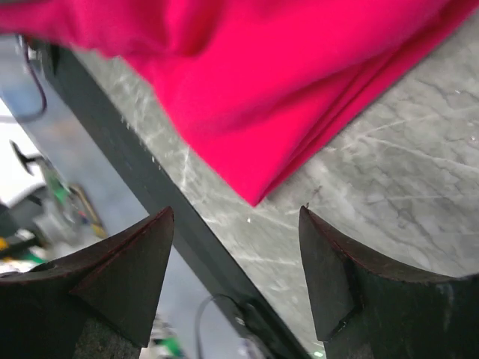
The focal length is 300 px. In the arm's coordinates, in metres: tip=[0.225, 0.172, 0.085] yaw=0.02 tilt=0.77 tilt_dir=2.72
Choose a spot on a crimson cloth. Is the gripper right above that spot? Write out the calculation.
Crimson cloth: pixel (257, 80)
Spot straight below the gripper: (304, 165)
Error right in the image ≈ -0.023 m
Error up in the image ≈ 0.054 m
Image right, in the arm's axes = (cos(yaw), sin(yaw)) = (cos(0.02), sin(0.02)) = (1.000, 0.020)
Image up, in the arm's axes = (-sin(yaw), cos(yaw)) = (-0.020, 1.000)
Move = error right × image right + error up × image up = -0.023 × (1.000, 0.020) + 0.054 × (-0.020, 1.000) = (-0.024, 0.054) m
New position = tip + move = (0.225, 0.172) + (-0.024, 0.054) = (0.201, 0.226) m
Distance to move = √((-0.024)² + 0.054²) = 0.059 m
Lined up (within 0.02 m)? 0.059 ≥ 0.02, so no
